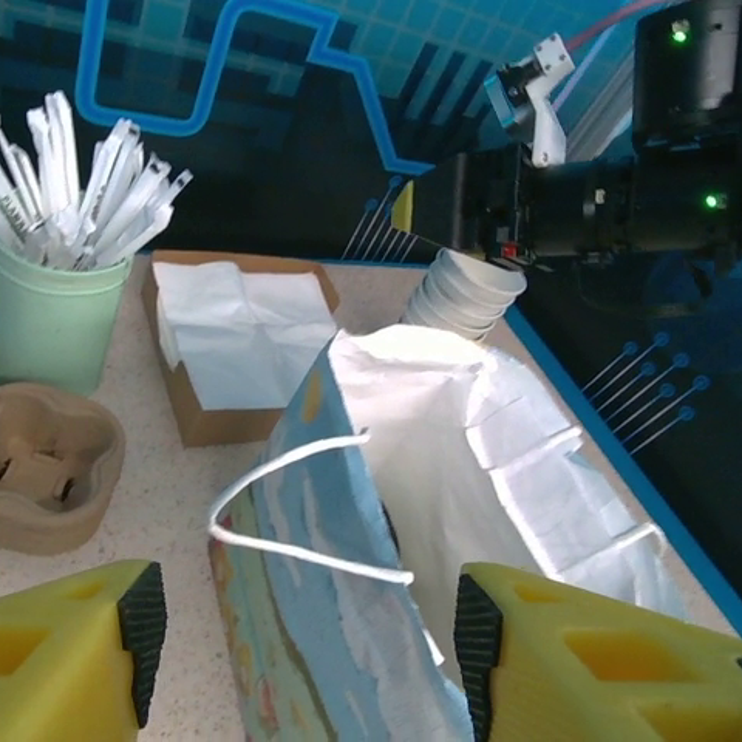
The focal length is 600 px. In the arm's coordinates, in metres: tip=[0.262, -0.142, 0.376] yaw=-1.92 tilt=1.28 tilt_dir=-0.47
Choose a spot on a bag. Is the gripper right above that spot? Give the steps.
Bag: at (330, 588)
Spot straight below the gripper: below the image
Error right in the image ≈ 0.084 m
Error up in the image ≈ 0.089 m
Image right, in the arm's axes = (cos(yaw), sin(yaw)) = (cos(-1.92), sin(-1.92)) = (-0.342, -0.940)
Image up, in the arm's axes = (-sin(yaw), cos(yaw)) = (0.940, -0.342)
Move = error right × image right + error up × image up = 0.084 × (-0.342, -0.940) + 0.089 × (0.940, -0.342) = (0.055, -0.109) m
New position = tip + move = (0.262, -0.142) + (0.055, -0.109) = (0.317, -0.251) m
Length of the move = √(0.055² + (-0.109)²) = 0.122 m
Lined up (within 0.02 m)? 0.122 ≥ 0.02, so no
